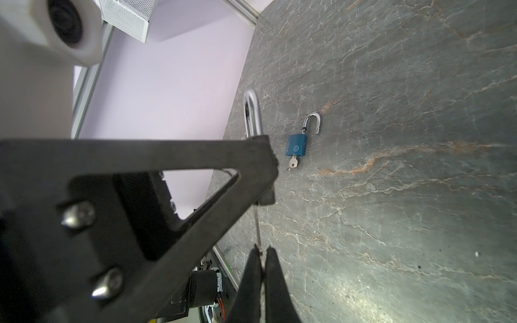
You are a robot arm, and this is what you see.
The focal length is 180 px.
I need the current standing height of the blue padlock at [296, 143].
approximately 1.5 centimetres
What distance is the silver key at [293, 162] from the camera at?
approximately 31.4 centimetres
